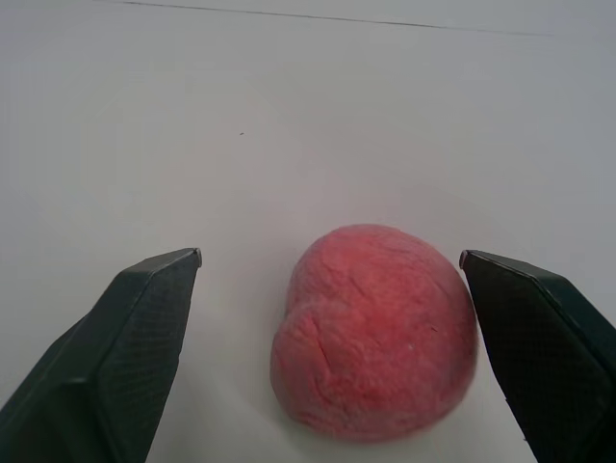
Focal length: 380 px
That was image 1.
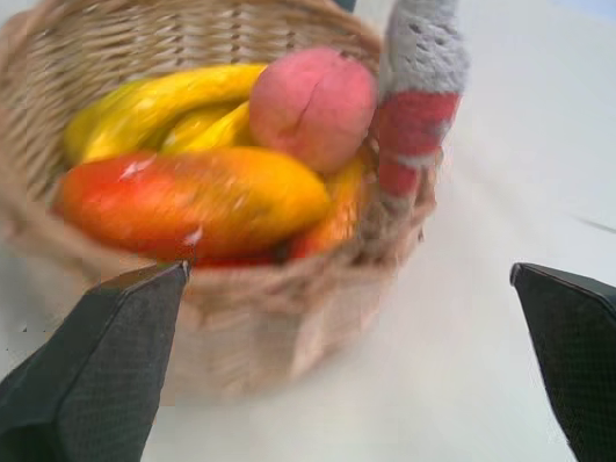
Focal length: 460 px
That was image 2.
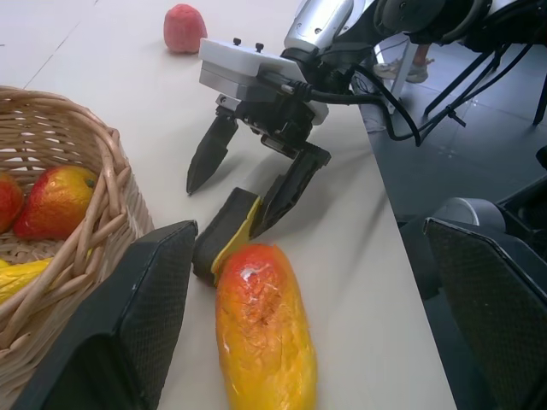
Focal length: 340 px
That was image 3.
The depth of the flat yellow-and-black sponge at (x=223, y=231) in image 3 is twenty-four centimetres.
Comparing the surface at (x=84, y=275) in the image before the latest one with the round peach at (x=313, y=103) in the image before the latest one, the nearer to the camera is the surface at (x=84, y=275) in the image before the latest one.
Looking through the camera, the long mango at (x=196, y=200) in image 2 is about eighteen centimetres away.
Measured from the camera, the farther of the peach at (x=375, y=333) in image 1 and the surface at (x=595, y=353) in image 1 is the peach at (x=375, y=333) in image 1.
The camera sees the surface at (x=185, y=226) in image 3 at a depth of nine centimetres.
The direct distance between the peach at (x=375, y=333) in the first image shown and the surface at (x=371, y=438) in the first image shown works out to two centimetres.
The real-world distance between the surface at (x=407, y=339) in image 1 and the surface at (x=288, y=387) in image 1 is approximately three centimetres.
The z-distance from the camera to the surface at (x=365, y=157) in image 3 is thirty-two centimetres.
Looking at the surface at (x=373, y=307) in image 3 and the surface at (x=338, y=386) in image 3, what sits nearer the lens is the surface at (x=338, y=386) in image 3.
